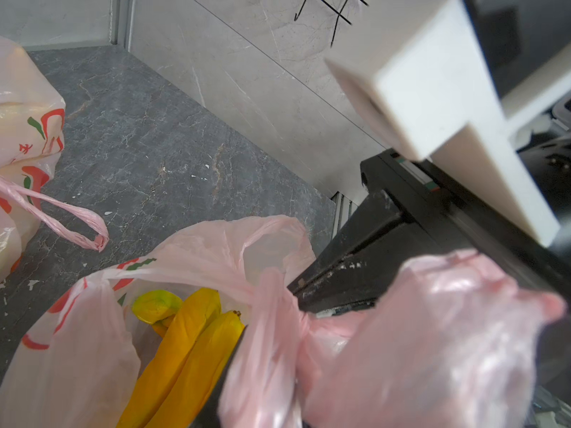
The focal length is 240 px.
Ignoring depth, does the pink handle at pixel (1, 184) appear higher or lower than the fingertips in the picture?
Higher.
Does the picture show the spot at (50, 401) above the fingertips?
Nope.
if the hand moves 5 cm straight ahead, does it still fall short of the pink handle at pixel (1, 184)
Yep.
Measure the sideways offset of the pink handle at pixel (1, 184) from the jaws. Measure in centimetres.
Left: 22.8 cm.
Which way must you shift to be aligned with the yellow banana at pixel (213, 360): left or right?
Left.
